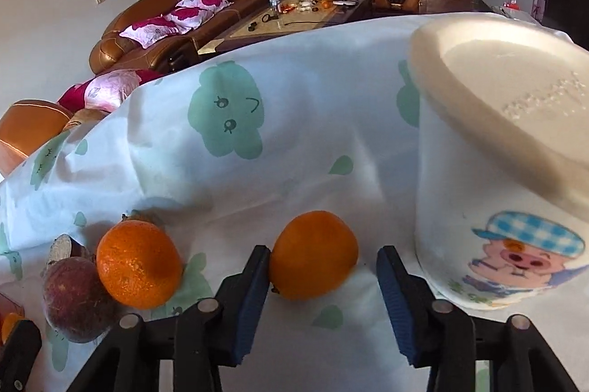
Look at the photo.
Panning a tight window horizontally from the mug toward the small orange at <313, 260>: is that a pan to the left or right?

left

Is the right half of the image free of the mug?

no

If an editor dragged the two together until they overlapped, respecting occlusion by depth, which of the mug or the small orange at <313, 260> would get covered?

the small orange

If the photo is revealed on screen with a downward wipe, which of the mug or the small orange at <313, 260> shows up first?

the mug

